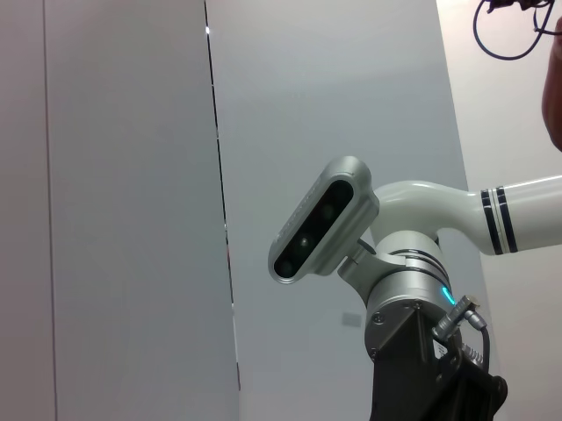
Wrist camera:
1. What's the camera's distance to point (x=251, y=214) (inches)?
37
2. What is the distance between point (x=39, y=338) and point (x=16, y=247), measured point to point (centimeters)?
9
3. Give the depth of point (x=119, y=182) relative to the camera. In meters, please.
0.66
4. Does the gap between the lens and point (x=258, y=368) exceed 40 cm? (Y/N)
Y
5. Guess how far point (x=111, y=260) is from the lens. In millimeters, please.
624
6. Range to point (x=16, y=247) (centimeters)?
49
